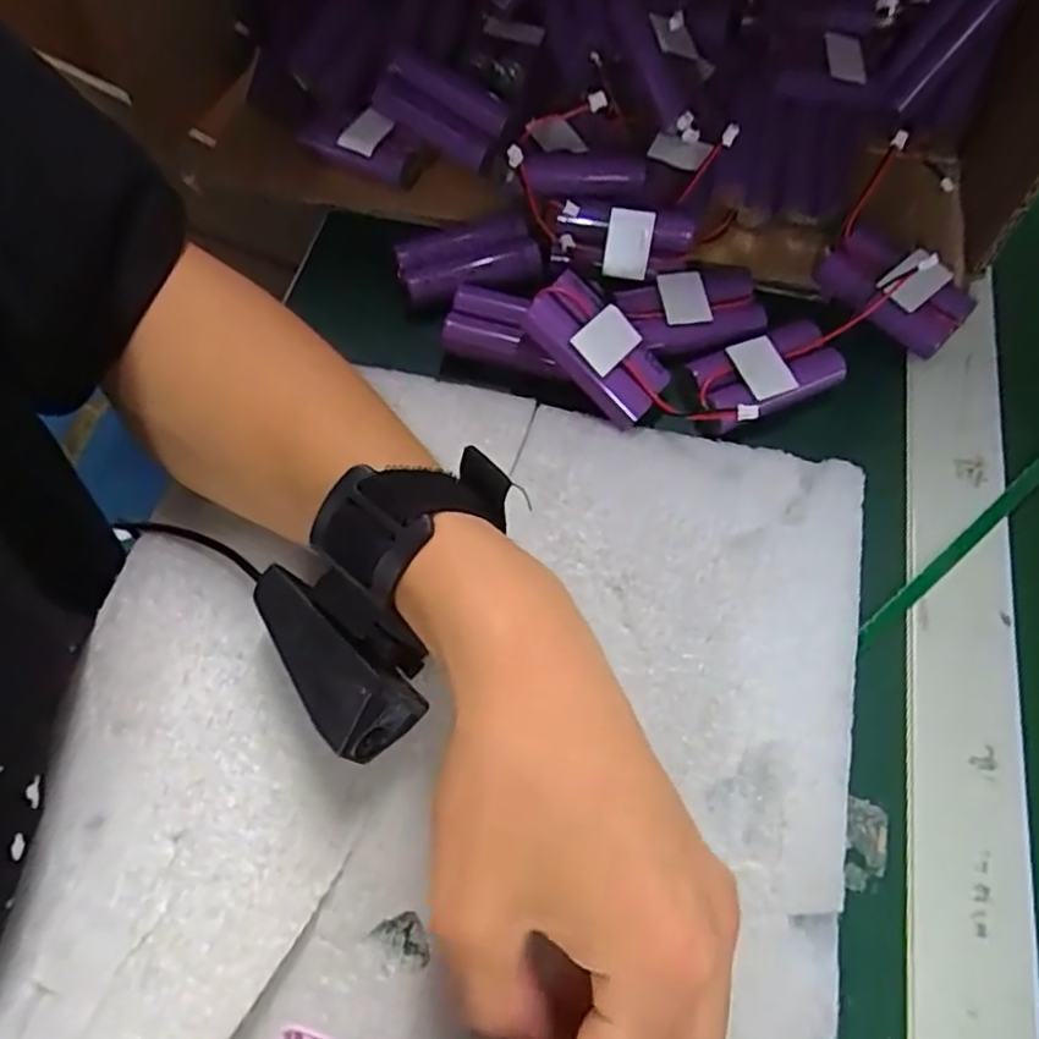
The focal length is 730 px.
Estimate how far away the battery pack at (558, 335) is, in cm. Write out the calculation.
Edge pixels: (538, 292), (650, 407)
Actual size ≈ 6.9 cm
Size in pixels = √((650 − 538)² + (407 − 292)²) = 161 px
Depth = focal length × actual size ÷ size in pixels = 730 × 6.9 ÷ 161 = 31.3 cm
